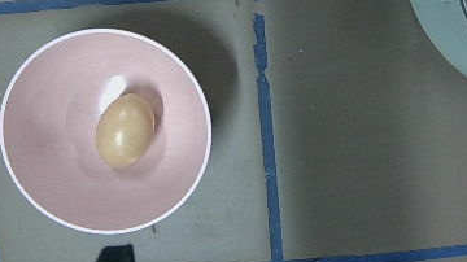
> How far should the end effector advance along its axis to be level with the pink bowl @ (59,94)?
Still 31.2 centimetres.
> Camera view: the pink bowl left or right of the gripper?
I'm going with left.
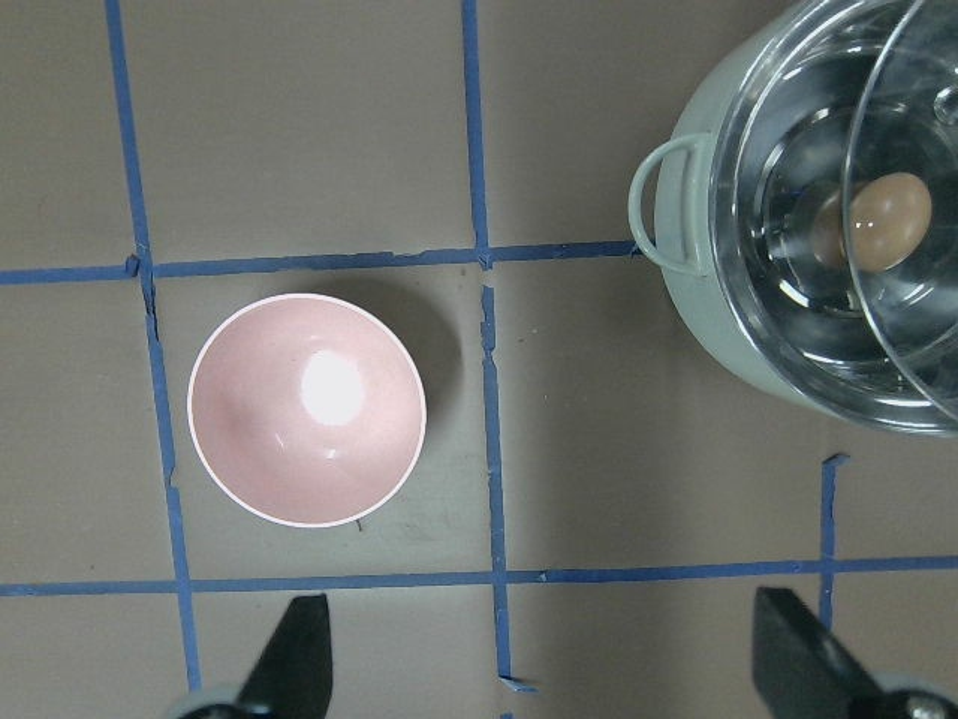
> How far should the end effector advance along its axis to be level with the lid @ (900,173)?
Still 25.4 centimetres.
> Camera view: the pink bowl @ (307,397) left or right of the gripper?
I'm going with left.
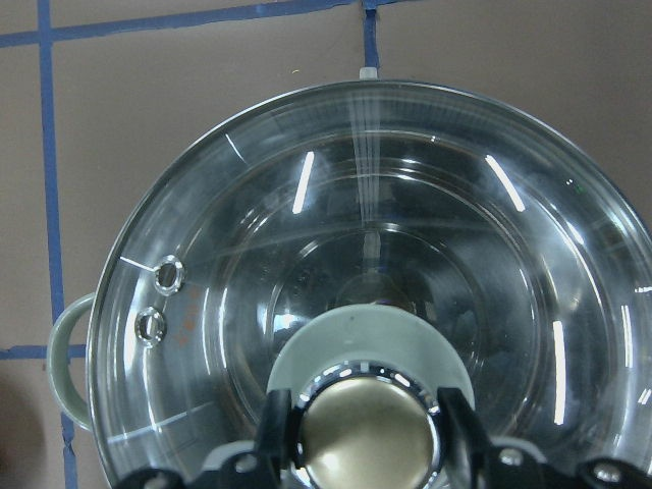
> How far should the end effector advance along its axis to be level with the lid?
Still 9.7 centimetres.
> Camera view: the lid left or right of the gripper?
I'm going with right.
